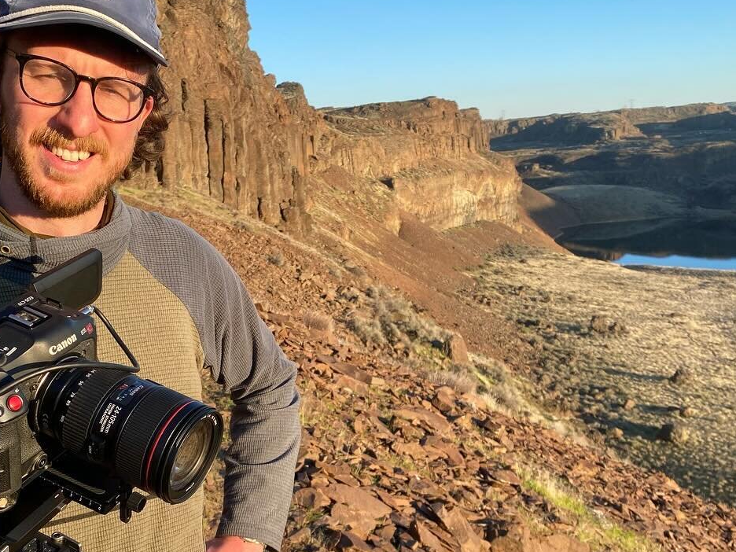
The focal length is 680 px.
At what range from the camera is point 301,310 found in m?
14.0

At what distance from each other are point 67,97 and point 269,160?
29.7m

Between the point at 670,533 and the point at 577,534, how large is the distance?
8.93 ft

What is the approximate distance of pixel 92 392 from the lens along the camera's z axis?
4.29 ft

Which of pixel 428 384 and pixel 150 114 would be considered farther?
pixel 428 384

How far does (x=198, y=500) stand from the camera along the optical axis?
1.91 metres

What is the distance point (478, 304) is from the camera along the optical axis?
35123 millimetres

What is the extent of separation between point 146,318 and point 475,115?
82797 millimetres

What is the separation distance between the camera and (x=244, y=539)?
2.00 metres

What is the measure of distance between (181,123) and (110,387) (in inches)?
1014

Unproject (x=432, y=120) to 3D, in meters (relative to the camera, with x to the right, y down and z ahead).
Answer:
(6.20, -15.36, 69.91)

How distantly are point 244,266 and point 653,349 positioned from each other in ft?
61.3

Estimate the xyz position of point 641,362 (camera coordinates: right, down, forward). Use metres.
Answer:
(9.71, 3.15, 25.41)

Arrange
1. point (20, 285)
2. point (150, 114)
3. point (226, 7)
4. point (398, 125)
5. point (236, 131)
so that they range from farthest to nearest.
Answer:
point (398, 125) → point (226, 7) → point (236, 131) → point (150, 114) → point (20, 285)

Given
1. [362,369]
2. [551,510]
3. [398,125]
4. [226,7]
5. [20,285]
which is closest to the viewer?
[20,285]

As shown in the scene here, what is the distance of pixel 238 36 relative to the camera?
121 ft

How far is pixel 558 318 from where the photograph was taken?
3256 centimetres

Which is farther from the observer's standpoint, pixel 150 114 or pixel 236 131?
pixel 236 131

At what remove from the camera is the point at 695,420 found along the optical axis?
18963mm

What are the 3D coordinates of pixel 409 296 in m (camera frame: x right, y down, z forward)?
(1.70, 0.91, 29.37)

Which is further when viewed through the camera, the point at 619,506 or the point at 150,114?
the point at 619,506

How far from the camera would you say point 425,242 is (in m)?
48.4

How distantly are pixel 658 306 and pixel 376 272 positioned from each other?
1683cm
